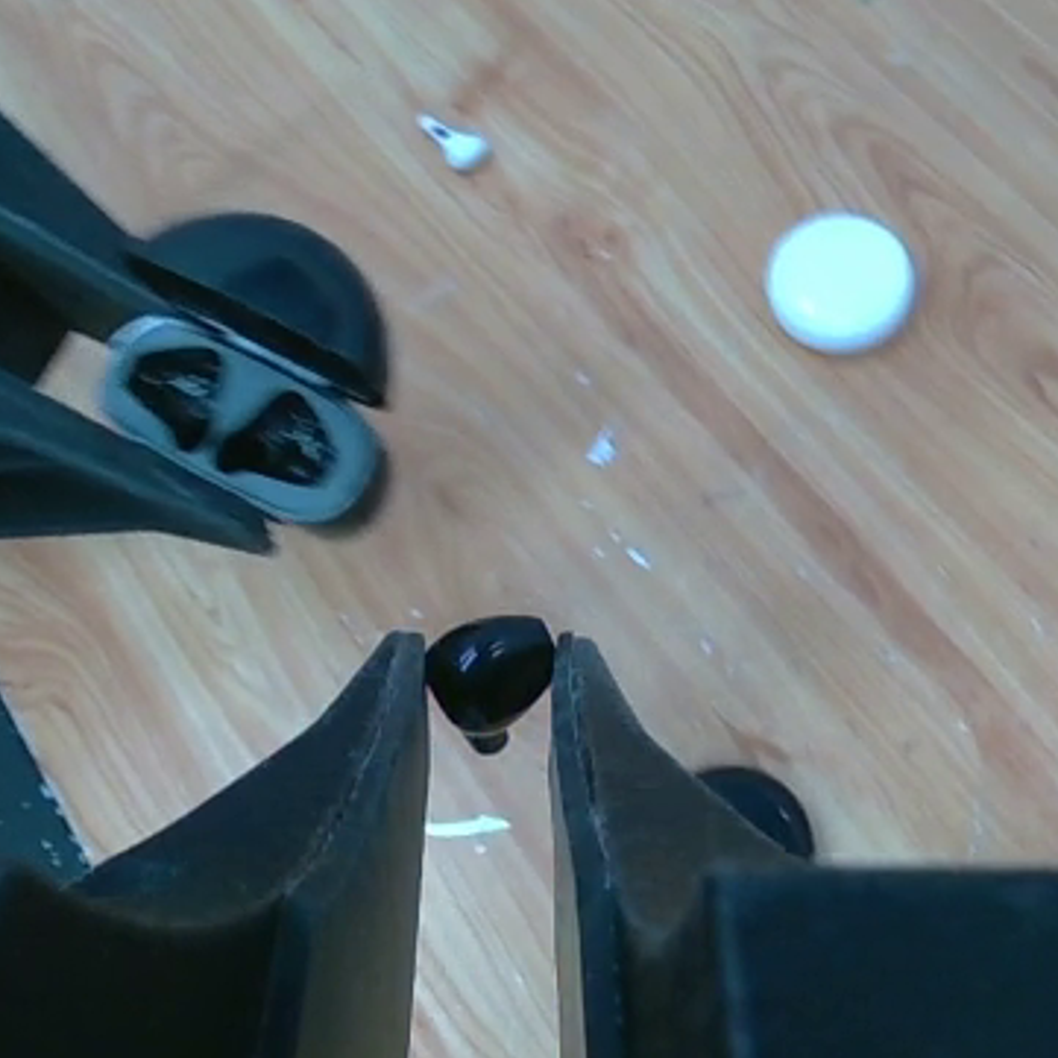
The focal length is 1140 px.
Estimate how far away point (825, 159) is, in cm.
42.4
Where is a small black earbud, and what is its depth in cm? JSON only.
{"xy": [487, 669], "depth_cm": 13.8}
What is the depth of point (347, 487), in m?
0.169
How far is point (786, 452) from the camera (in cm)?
39.1
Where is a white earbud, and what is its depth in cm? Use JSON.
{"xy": [464, 150], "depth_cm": 44.6}
